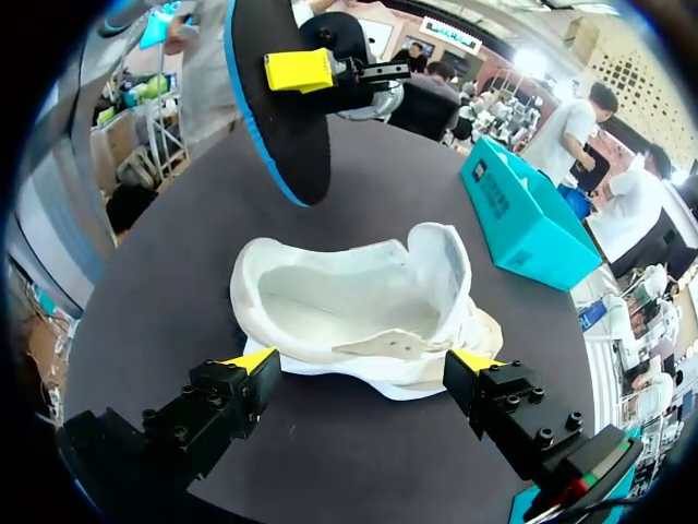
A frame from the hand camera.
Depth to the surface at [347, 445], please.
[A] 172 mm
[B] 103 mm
[A]
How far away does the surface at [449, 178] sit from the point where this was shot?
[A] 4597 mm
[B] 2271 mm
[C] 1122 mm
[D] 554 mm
[D]
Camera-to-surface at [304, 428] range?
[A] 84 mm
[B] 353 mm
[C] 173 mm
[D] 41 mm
[C]
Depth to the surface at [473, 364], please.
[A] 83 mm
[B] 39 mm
[A]
